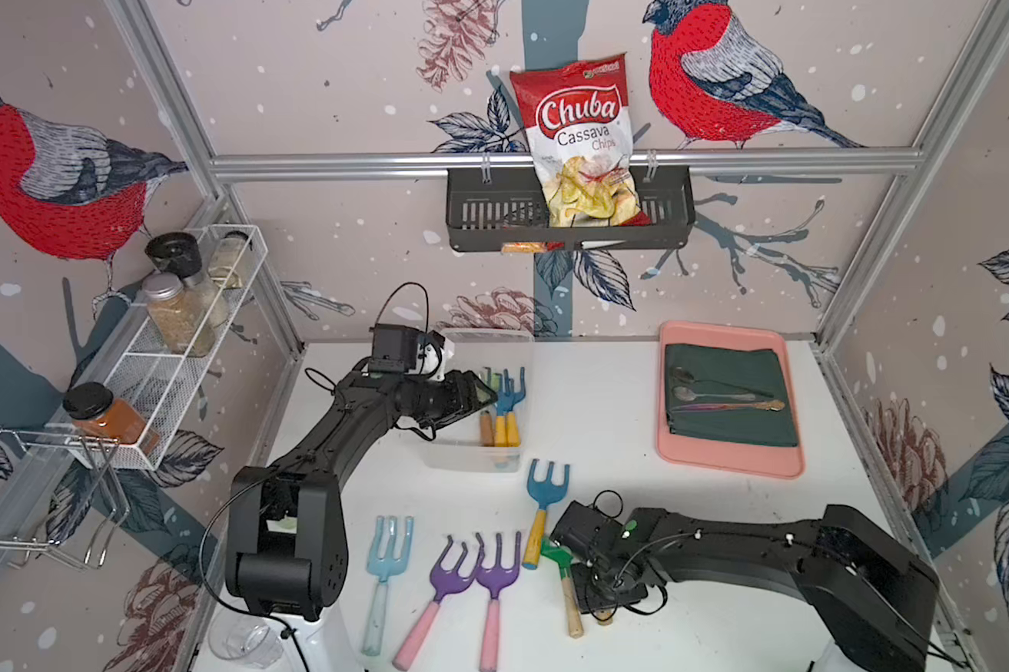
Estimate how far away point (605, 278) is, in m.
1.184
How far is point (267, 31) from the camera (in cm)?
81.3
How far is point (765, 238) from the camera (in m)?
1.123
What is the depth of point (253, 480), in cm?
50.5
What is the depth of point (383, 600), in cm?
86.7
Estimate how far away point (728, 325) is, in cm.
125.9
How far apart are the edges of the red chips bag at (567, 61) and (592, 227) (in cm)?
24.2
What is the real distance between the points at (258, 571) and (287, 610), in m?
0.056
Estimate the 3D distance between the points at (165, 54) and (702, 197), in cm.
89.7
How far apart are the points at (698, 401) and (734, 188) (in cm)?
40.9
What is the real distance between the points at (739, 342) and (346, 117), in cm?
89.3
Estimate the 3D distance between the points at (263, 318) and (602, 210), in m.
0.750
